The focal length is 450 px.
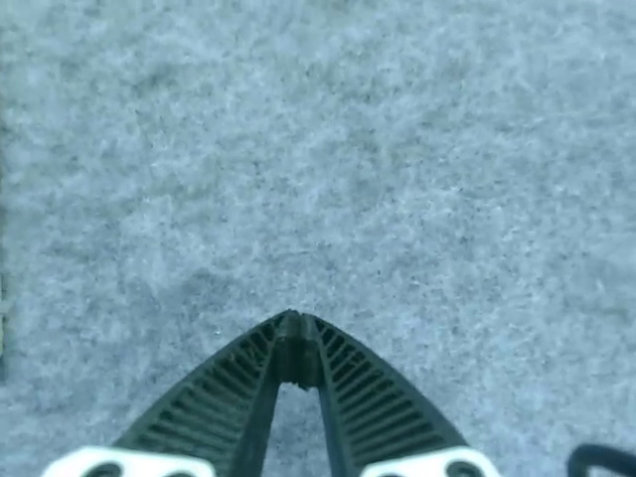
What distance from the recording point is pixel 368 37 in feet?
0.48

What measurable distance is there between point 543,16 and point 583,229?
2.76 inches

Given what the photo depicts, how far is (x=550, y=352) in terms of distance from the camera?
0.13 meters

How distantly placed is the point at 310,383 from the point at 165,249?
0.06 m

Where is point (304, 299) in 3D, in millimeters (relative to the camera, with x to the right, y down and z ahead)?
(-8, 19, 137)

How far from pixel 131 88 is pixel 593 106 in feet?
0.49

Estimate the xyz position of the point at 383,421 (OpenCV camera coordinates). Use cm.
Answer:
(1.0, 3.6, 8.7)

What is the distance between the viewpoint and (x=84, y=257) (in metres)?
0.14

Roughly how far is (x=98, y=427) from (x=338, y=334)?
0.08 m

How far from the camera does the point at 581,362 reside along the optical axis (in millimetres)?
129

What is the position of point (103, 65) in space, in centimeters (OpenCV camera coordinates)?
(-7.7, -5.9, 15.3)

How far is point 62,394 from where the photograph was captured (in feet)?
0.45

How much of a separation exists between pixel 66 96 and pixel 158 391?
0.336 ft

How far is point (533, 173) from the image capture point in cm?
13.8

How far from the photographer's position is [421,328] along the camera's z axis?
0.13 m

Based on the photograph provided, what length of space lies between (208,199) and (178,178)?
12 millimetres

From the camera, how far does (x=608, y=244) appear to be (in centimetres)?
13.4

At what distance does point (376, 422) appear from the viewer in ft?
0.29
